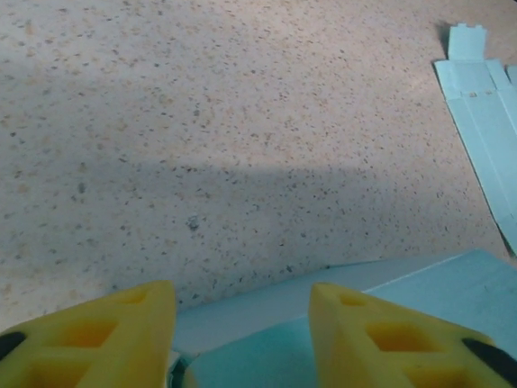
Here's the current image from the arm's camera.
1. What's the distance between the gripper's fingertips and the box seen at [259, 352]?
0.5 inches.
